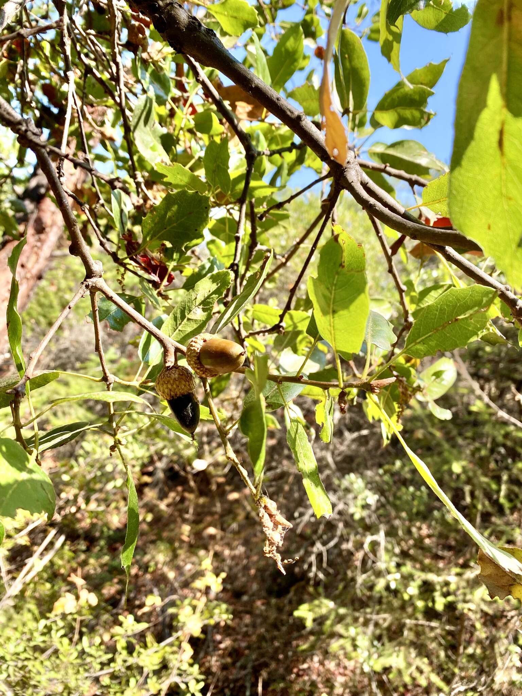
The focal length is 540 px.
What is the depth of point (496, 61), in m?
0.160
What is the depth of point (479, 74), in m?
0.160
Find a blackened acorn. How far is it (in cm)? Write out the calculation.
Position in the image: (179, 395)
Opposite edges: (169, 367), (193, 431)
Size in pixels = √((193 - 169)² + (431 - 367)²) = 68 px
Actual size ≈ 3.3 cm
Depth = focal length × actual size / size in pixels = 540 × 3.3 / 68 = 26.2 cm
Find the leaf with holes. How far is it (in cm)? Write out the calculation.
Position in the image: (341, 293)
Opposite edges: (337, 225), (344, 351)
Size in pixels = √((344 - 337)² + (351 - 225)²) = 126 px
Actual size ≈ 5.2 cm
Depth = focal length × actual size / size in pixels = 540 × 5.2 / 126 = 22.3 cm
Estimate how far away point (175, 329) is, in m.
0.292
